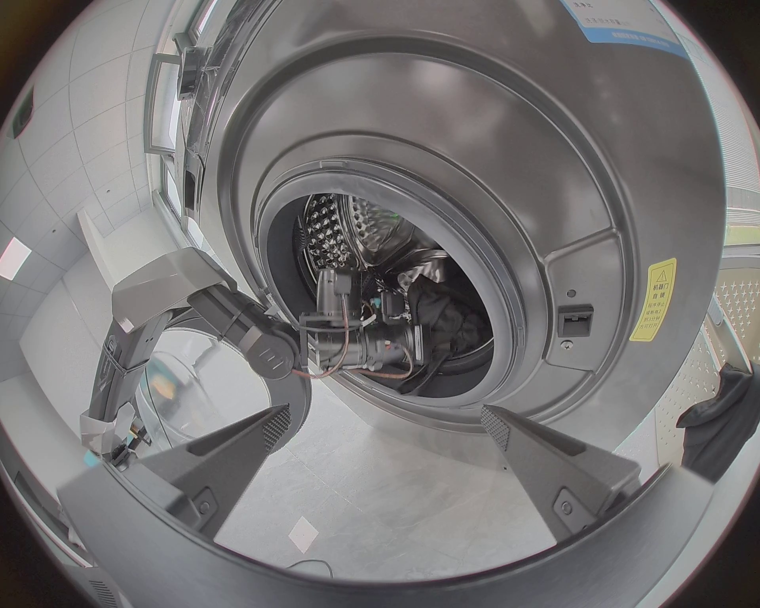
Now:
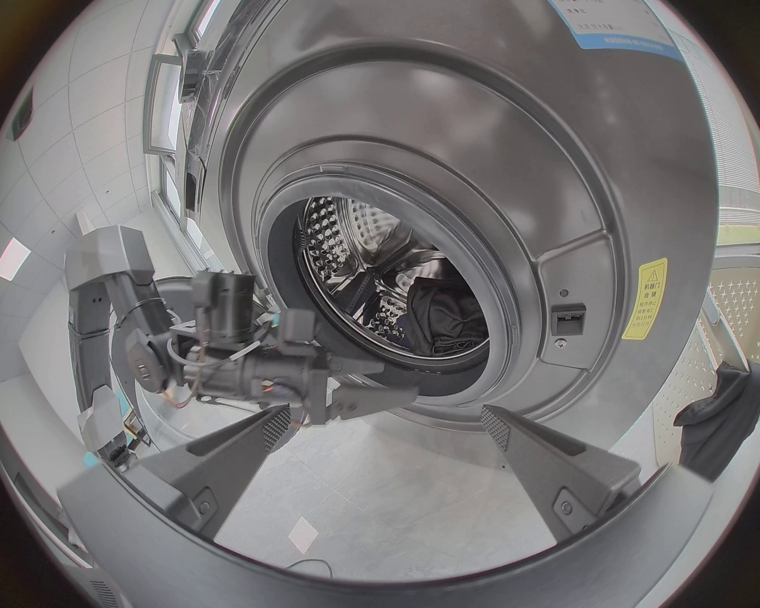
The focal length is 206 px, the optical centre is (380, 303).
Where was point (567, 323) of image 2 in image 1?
[574, 324]
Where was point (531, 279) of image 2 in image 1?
[537, 278]
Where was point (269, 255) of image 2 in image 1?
[268, 254]
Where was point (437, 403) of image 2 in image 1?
[438, 405]
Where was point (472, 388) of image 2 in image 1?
[475, 390]
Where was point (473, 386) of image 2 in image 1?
[476, 388]
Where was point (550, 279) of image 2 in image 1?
[557, 279]
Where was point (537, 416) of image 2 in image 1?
[540, 418]
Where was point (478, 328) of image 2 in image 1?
[481, 328]
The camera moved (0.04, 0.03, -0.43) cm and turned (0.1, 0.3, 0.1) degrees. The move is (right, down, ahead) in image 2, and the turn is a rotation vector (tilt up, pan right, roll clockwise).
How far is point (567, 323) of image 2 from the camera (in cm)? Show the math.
In image 1: (574, 324)
Lens distortion: too large to triangulate
Depth ≈ 10.3 cm
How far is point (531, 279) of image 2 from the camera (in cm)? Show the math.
In image 1: (537, 278)
Lens distortion: too large to triangulate
Depth ≈ 10.4 cm
